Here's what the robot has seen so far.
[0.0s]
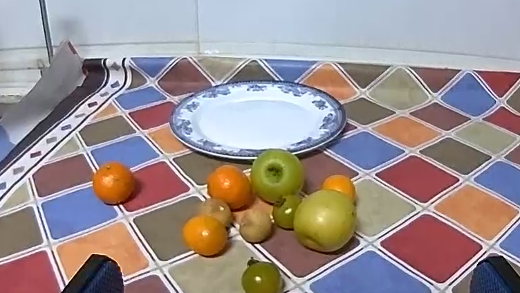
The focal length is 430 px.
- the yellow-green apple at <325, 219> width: 5 centimetres.
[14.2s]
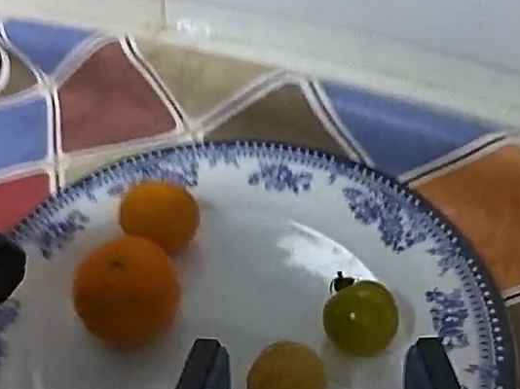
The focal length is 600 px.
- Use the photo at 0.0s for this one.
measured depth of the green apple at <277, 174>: 38 centimetres.
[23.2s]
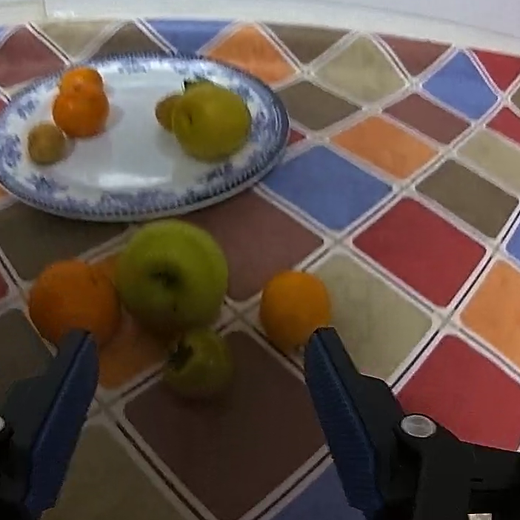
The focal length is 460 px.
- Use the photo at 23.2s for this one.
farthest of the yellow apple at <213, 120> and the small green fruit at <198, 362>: The yellow apple.
